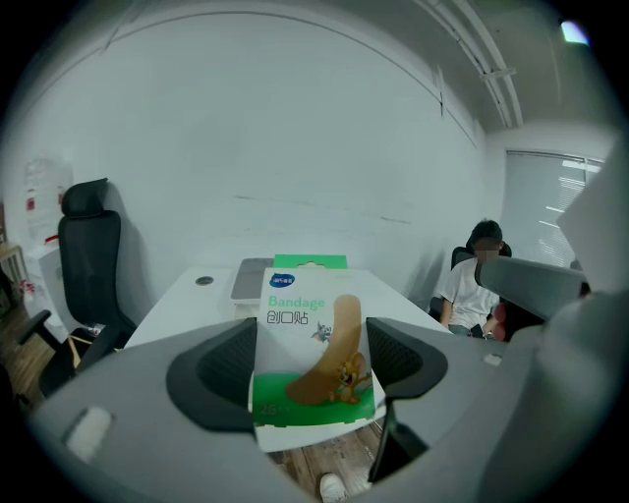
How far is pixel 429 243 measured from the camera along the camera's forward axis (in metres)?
1.014

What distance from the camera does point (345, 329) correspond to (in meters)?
0.083

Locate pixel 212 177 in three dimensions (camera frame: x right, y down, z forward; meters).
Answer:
(-0.394, -0.279, 0.476)

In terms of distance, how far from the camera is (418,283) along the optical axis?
1.120 m

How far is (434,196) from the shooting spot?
891mm

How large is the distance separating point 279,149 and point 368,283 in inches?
27.50

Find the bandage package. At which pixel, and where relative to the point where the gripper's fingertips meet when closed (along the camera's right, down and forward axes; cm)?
(313, 335), offset (-0.9, -0.3, -3.1)

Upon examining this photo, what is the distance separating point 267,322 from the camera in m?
0.080

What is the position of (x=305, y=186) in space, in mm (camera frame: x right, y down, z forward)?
(-40, -269, 603)

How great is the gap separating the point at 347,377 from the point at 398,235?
955 mm

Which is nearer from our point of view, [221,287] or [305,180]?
[221,287]

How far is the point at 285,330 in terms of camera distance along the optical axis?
7.8cm

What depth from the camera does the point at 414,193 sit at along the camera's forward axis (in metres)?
0.809

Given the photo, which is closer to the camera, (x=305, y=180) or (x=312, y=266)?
(x=312, y=266)

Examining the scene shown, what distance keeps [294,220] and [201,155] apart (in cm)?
46.5

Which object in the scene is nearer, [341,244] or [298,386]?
[298,386]

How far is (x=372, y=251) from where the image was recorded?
2.707 ft

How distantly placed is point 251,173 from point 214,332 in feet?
1.994
